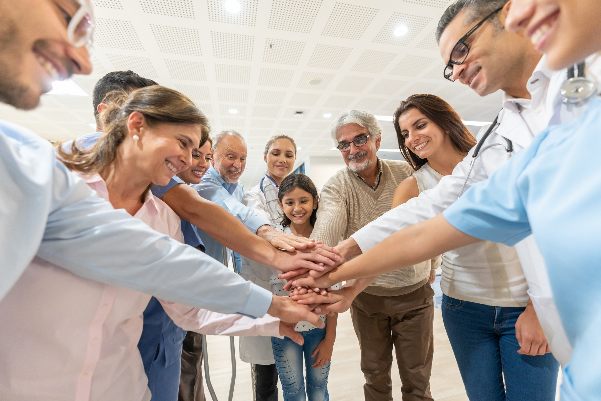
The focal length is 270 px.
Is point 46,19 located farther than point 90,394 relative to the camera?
No

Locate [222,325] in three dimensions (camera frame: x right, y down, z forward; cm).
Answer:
(-31, 50, 109)

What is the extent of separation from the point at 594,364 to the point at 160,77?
608 centimetres

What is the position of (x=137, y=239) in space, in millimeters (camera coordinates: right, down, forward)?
(-448, 107, 751)

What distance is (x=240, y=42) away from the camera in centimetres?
416

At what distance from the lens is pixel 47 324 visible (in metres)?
0.74

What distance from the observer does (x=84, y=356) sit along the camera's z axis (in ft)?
2.56

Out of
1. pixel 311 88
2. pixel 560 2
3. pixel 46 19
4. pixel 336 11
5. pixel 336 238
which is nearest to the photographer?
pixel 560 2

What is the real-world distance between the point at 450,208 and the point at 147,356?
1292mm

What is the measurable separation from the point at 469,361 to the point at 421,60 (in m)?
5.07

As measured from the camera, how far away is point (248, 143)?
940 centimetres

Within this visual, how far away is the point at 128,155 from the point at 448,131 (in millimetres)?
1595

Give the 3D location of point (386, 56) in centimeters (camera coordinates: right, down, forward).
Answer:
(149, -249, 474)

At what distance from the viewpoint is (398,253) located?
97 centimetres

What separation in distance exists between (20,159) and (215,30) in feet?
13.5

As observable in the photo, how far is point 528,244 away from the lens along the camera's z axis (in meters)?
0.93

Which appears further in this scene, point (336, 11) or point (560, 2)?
point (336, 11)

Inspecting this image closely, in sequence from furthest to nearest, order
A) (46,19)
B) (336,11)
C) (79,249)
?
1. (336,11)
2. (79,249)
3. (46,19)

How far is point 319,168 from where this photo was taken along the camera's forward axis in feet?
39.6

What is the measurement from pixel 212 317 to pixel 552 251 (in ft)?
3.58

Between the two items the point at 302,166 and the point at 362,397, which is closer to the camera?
the point at 362,397

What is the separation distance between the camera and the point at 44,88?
2.00 feet

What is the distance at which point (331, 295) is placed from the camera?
1368 millimetres
